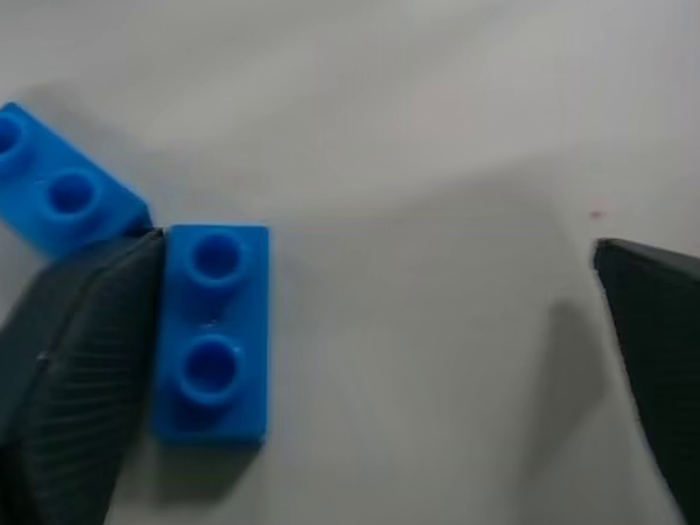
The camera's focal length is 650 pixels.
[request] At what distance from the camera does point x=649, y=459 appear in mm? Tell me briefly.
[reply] 101 millimetres, roughly.
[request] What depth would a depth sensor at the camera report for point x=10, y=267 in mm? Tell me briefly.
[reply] Approximately 106 millimetres.
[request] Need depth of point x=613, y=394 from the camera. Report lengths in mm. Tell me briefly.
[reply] 105 millimetres.
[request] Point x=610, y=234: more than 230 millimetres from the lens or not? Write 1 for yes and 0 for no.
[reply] 0
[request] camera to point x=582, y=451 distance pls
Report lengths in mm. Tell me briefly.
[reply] Roughly 101 millimetres from the viewpoint.
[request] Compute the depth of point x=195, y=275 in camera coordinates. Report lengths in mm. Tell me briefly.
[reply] Approximately 97 millimetres.
